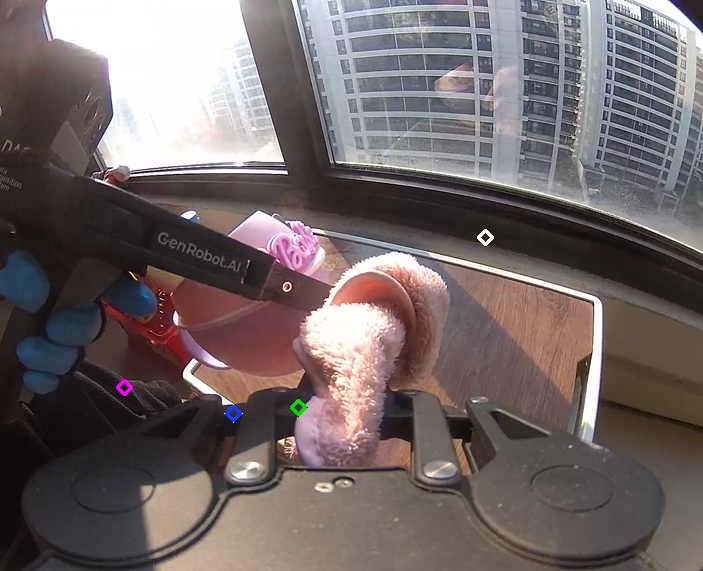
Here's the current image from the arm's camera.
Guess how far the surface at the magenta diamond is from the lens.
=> 0.295 meters
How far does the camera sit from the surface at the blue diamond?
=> 0.088 meters
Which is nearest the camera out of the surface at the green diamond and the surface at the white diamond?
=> The surface at the green diamond
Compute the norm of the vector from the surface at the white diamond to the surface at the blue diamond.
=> 0.428 meters
